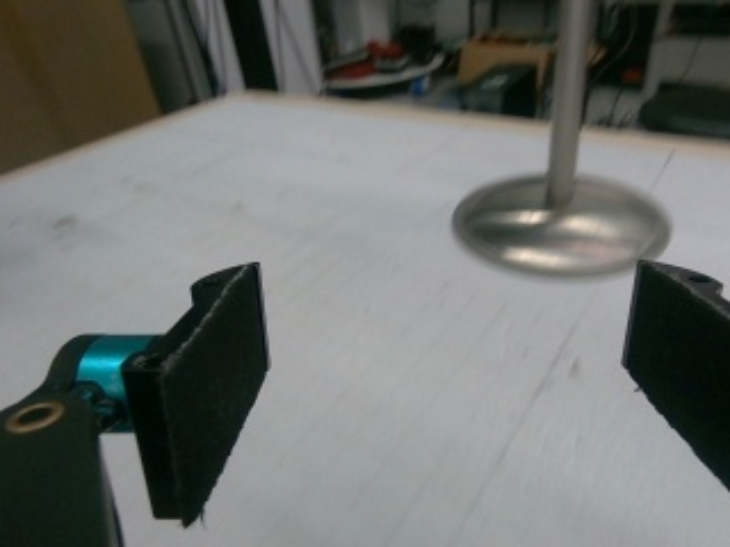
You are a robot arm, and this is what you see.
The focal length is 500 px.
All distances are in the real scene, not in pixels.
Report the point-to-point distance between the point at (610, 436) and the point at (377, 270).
The direct distance between the point at (610, 436) and the point at (377, 270) works out to 0.17 metres.

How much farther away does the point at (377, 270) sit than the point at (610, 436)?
Behind the point at (610, 436), at a greater camera distance, sits the point at (377, 270), by 0.12 metres.

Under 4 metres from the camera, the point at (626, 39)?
Yes.

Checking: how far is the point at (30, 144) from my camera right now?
The point at (30, 144) is at a depth of 1.76 metres.

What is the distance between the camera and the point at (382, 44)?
From where the picture was taken, the point at (382, 44) is about 2.88 metres away.

